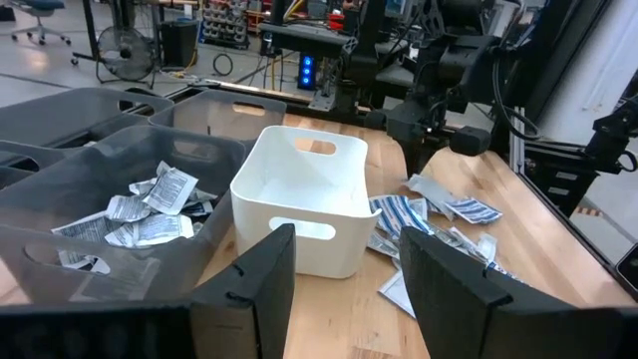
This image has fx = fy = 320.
| fingertip plane to the blue-striped knuckle bandage packet located at 397,217 | 276 mm |
| L/R of the blue-striped knuckle bandage packet located at 397,217 w.r.t. gripper | Right |
